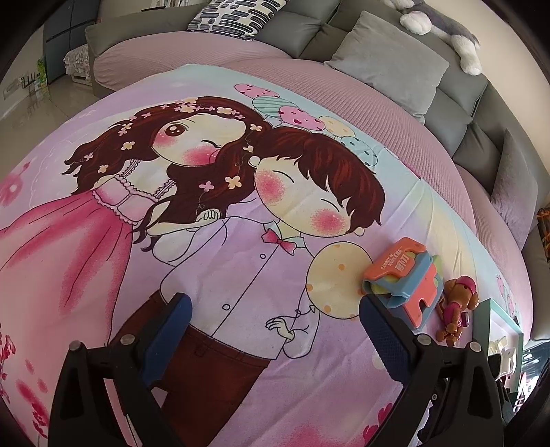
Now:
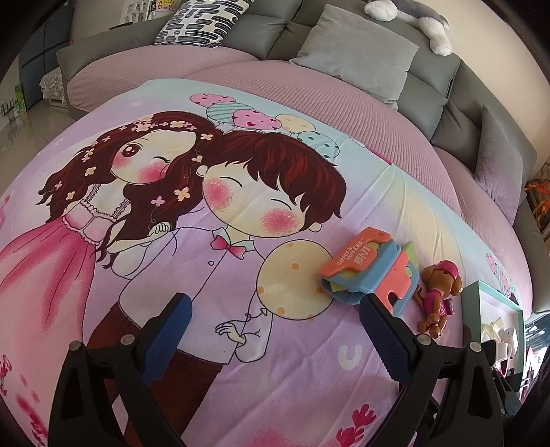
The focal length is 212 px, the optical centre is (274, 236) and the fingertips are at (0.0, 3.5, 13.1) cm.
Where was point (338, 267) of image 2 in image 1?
[381, 271]
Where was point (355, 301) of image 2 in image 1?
[393, 305]
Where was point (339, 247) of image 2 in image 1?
[379, 253]
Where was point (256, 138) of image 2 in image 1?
[305, 136]
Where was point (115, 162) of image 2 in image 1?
[158, 139]
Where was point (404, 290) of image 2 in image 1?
[431, 299]
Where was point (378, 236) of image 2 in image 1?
[415, 247]
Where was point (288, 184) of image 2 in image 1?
[336, 187]
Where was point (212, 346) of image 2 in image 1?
[262, 341]
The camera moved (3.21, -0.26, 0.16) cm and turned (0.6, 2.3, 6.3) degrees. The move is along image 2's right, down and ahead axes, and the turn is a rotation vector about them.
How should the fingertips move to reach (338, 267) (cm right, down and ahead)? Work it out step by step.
Match in image 1: (381, 271)
Lens distortion: too large to triangulate
Estimated depth ≈ 14.1 cm
Right of the camera = (x - centre x) · depth / focal length = (338 - 274) · 14.1 / 212 = 4.3 cm
Down from the camera = (y - centre y) · depth / focal length = (267 - 236) · 14.1 / 212 = 2.1 cm
Offset = (right, down, depth) - fingertips = (4.3, 2.1, 14.1) - (0.0, 3.5, 13.1) = (4.3, -1.4, 1.0) cm
Between the fingers? maybe
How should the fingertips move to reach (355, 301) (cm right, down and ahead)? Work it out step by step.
Match in image 1: (393, 305)
Lens distortion: too large to triangulate
Estimated depth ≈ 13.3 cm
Right of the camera ≈ 5.6 cm
Down from the camera ≈ 4.5 cm
Offset = (right, down, depth) - fingertips = (5.6, 4.5, 13.3) - (0.0, 3.5, 13.1) = (5.6, 1.0, 0.2) cm
Between the fingers? no
